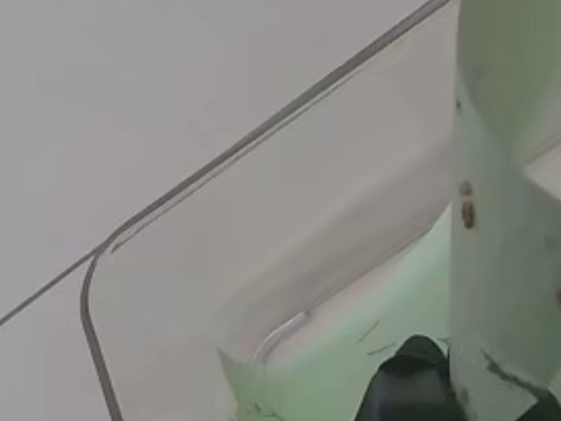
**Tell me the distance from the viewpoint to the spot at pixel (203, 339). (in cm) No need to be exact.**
21 centimetres or so.

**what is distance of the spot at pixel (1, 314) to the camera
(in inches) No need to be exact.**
Close to 10 inches.

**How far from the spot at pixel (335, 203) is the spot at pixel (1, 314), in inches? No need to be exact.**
Roughly 4 inches in a straight line.

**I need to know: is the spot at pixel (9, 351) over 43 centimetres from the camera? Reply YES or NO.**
NO

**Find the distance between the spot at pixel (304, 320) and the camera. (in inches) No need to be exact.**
Approximately 8 inches.

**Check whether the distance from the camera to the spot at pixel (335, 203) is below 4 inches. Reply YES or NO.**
NO

